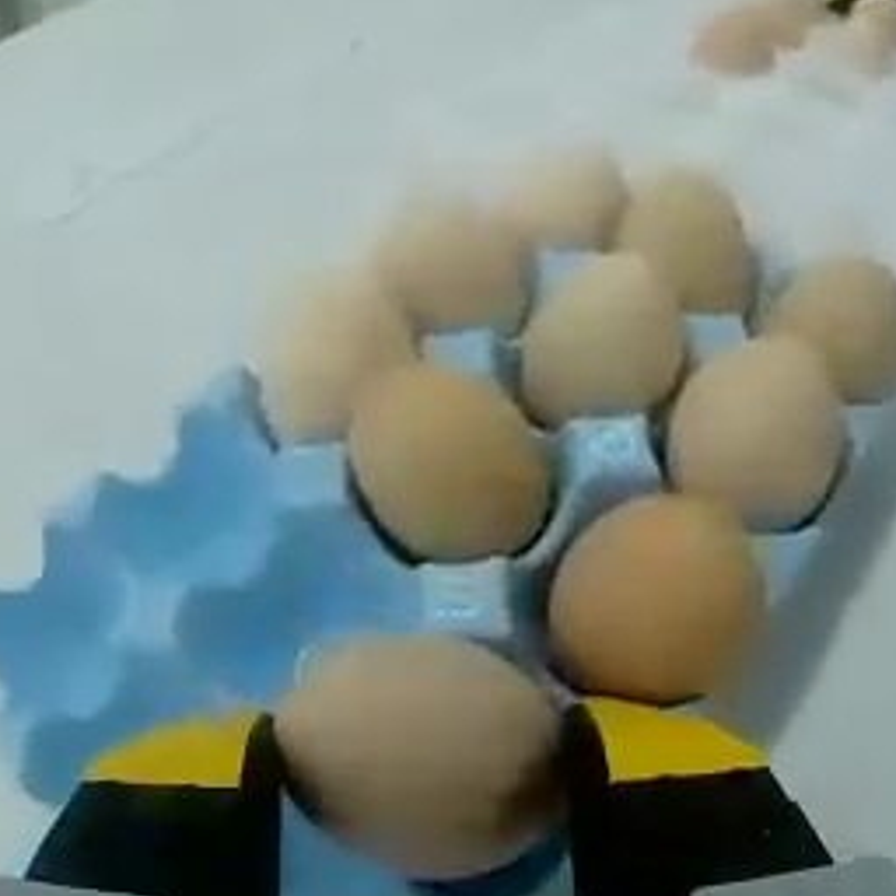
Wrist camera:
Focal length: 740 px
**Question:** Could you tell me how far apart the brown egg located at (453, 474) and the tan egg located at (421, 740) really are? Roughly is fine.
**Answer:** That's roughly 6 cm.

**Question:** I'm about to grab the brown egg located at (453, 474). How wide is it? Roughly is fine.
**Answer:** I'd say 5 cm.

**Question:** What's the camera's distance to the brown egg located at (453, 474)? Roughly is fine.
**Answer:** Close to 15 cm.

